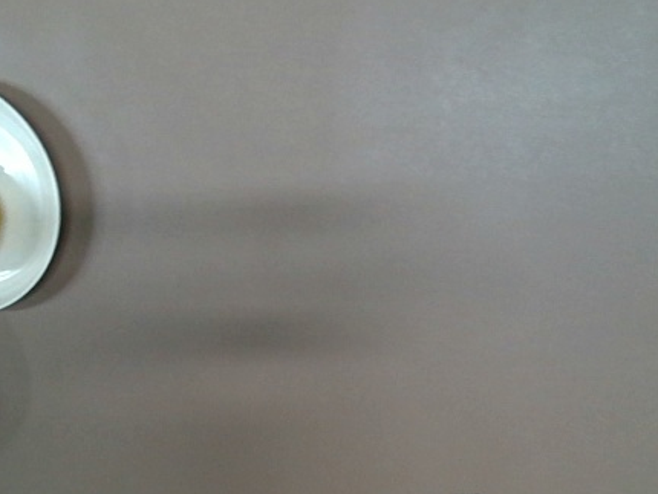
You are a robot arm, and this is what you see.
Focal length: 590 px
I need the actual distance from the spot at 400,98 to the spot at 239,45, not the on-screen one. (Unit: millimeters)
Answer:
130 millimeters
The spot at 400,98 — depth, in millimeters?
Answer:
455 millimeters
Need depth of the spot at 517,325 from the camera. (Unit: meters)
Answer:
0.469 meters
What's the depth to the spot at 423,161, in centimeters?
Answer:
46.0 centimeters
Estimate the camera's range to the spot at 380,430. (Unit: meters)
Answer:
0.497 meters
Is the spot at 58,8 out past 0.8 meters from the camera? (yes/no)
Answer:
No
